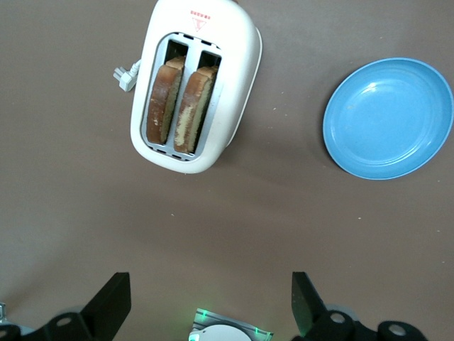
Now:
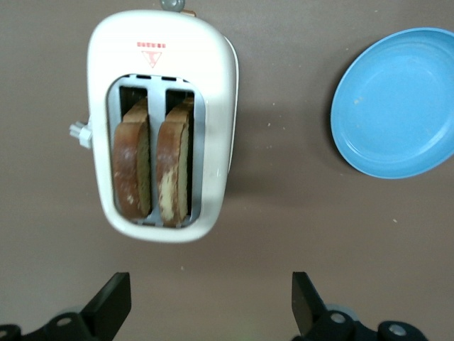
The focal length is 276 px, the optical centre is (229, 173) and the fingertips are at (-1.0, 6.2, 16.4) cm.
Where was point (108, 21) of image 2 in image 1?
out of view
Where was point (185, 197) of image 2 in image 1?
[195, 136]
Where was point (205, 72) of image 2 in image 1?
[233, 44]
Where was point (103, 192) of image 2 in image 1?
[134, 116]
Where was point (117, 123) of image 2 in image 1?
[160, 65]
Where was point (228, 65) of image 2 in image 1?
[251, 43]
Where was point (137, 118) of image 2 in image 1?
[176, 65]
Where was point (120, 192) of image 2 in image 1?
[150, 114]
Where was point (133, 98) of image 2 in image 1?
[174, 54]
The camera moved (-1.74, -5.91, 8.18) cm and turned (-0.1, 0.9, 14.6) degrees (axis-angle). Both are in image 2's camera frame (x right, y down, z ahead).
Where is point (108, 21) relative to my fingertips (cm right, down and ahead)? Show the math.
In image 1: out of view, so can't triangulate
Estimated depth ≈ 22.1 cm
Right of the camera ≈ -9.8 cm
Down from the camera ≈ -12.3 cm
From the fingertips = (right, down, depth) − fingertips = (-9.8, -12.3, 22.1) − (-1.0, 6.2, 16.4) = (-8.8, -18.5, 5.7) cm
Is that point where the fingertips would close? no
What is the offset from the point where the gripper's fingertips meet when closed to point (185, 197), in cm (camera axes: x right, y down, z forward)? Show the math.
In image 1: (195, 136)
Lens distortion: small
Corrected for the turn = (195, 136) rotated by (0.1, -0.9, -14.6) degrees = (182, 146)
Parallax in y = 146 − 197 = -51 px
Pixels from centre = 146 − 173 = -27 px
Depth = (focal length × move down − pixels from centre × move ahead) / parallax = (276 × (-5.91) − (-27) × 8.18) / (-51) = (-1631.16 − (-220.86)) / (-51) = -1410.3 / (-51) = 27.7 cm
Right of the camera = (x − centre x) × depth / focal length = (185 − 229) × 27.7 / 276 = -4.4 cm
Down from the camera = (y − centre y) × depth / focal length = (197 − 173) × 27.7 / 276 = 2.4 cm
From the fingertips = (right, down, depth) − fingertips = (-4.4, 2.4, 27.7) − (-1.0, 6.2, 16.4) = (-3.4, -3.8, 11.3) cm
Is that point where the fingertips would close? no
